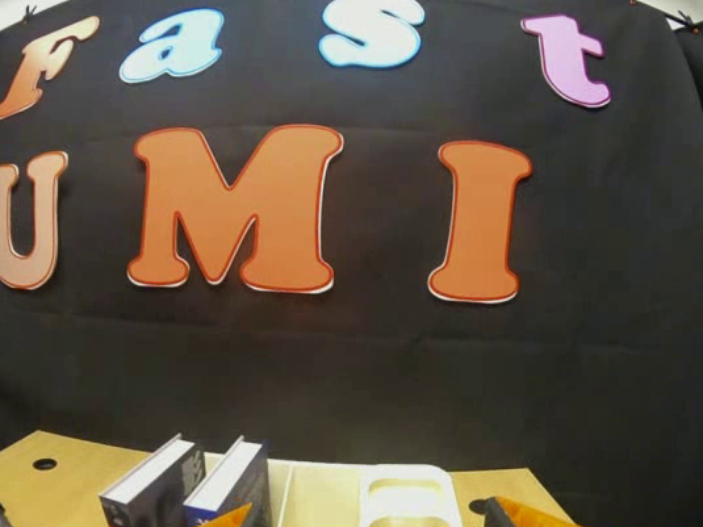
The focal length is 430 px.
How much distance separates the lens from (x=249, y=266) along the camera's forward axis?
0.692 meters

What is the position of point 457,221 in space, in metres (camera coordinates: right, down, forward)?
(0.175, -0.083, 0.684)

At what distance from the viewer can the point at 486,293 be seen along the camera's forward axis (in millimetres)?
688

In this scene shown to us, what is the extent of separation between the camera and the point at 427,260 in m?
0.689

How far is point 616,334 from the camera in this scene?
687 mm

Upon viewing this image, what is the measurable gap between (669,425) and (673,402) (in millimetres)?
64

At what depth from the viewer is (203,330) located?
71.0cm

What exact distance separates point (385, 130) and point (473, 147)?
15.2cm

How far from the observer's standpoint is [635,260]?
68.5cm

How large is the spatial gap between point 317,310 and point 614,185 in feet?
2.032

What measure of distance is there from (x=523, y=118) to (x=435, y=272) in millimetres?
367

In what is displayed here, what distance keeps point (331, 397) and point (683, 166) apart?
0.922 metres

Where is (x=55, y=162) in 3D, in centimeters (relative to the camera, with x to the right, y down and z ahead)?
(-60.3, -27.0, 69.4)

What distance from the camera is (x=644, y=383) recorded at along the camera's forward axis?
0.685 metres

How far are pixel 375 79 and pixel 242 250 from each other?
16.25 inches

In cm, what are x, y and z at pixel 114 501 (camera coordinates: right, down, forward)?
(-19.9, 20.9, 25.1)

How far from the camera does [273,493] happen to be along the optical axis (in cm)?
44.6

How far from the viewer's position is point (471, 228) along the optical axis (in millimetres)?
684
